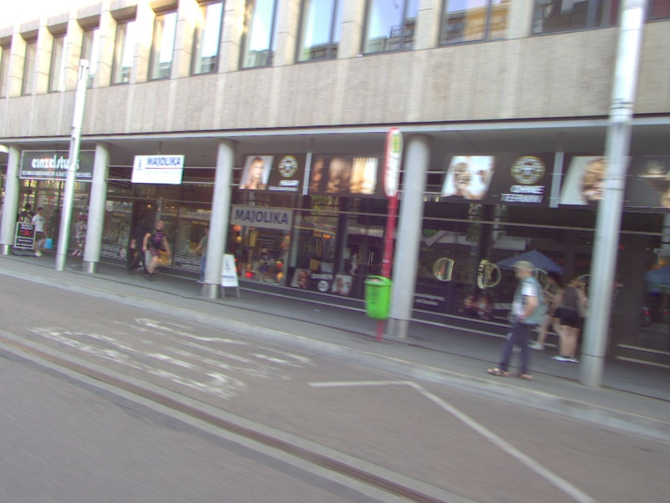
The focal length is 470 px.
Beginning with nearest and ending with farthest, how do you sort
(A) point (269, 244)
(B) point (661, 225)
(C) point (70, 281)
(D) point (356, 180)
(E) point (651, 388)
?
(E) point (651, 388) < (D) point (356, 180) < (C) point (70, 281) < (B) point (661, 225) < (A) point (269, 244)

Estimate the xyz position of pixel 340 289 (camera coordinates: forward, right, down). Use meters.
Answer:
(13.55, 0.16, 1.05)

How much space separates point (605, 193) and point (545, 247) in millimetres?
10041

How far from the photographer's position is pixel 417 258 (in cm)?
917

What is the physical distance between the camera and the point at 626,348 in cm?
988

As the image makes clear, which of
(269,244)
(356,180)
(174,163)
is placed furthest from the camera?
(269,244)

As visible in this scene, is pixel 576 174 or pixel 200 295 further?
pixel 200 295

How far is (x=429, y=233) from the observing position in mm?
18673

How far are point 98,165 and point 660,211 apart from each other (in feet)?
46.5

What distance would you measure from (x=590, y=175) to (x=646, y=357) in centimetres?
450

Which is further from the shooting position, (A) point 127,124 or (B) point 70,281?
(A) point 127,124

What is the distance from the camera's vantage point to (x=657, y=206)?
720cm

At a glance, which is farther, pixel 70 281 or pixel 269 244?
pixel 269 244

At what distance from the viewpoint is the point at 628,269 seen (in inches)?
393

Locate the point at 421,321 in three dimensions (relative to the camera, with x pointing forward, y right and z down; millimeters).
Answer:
(12247, 2253, 1767)

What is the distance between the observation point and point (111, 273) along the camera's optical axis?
15.5m

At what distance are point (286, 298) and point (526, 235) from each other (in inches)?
348

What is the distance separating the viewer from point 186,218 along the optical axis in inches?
688

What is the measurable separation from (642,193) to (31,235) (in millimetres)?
19179

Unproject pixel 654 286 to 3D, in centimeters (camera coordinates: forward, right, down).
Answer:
(975, 668, 72)

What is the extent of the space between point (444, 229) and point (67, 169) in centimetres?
1330

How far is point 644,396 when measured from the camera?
6.57 m

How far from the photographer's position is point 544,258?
16.5 meters
